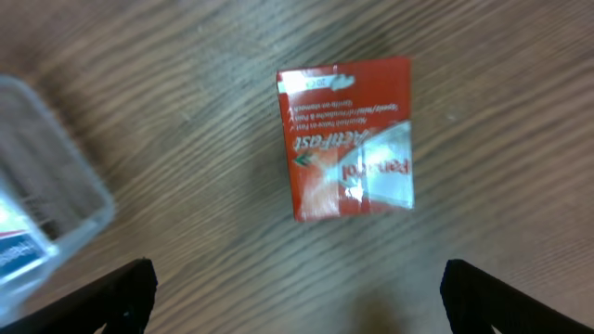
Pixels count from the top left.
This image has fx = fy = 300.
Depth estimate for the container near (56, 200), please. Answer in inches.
approx. 6.8 in
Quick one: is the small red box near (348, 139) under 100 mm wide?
yes
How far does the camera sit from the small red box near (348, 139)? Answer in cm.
approx. 16.3 cm
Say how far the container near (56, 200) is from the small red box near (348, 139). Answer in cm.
approx. 17.0 cm
